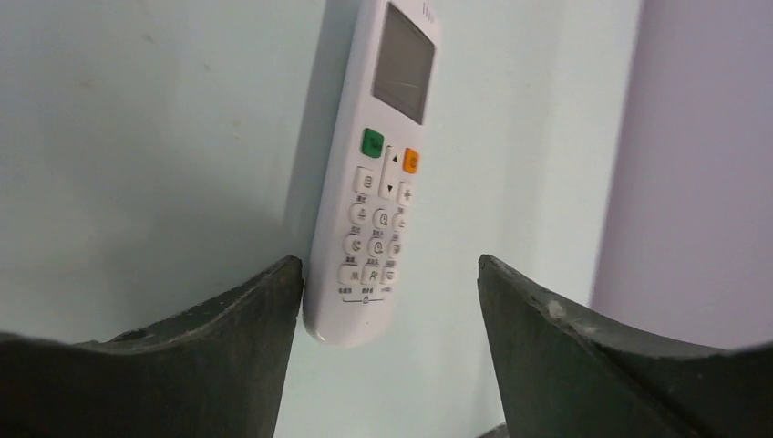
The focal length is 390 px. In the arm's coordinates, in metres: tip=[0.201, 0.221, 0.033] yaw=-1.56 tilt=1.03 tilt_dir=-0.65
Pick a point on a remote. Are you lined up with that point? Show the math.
Remote: pixel (368, 187)
Spot straight below the gripper: (367, 260)
Offset right in the picture ≈ 0.000 m
Offset up in the picture ≈ 0.029 m
Picture right, in the arm's axes = (cos(yaw), sin(yaw)) = (cos(-1.56), sin(-1.56)) = (0.011, -1.000)
Picture up, in the arm's axes = (-sin(yaw), cos(yaw)) = (1.000, 0.011)
Move = offset right * picture right + offset up * picture up = 0.000 * (0.011, -1.000) + 0.029 * (1.000, 0.011) = (0.029, 0.000) m
Target = tip + move = (0.201, 0.221) + (0.029, 0.000) = (0.230, 0.221) m
Distance to move = sqrt(0.029^2 + 0.000^2) = 0.029 m
Lined up (within 0.02 m)? 0.029 >= 0.02, so no
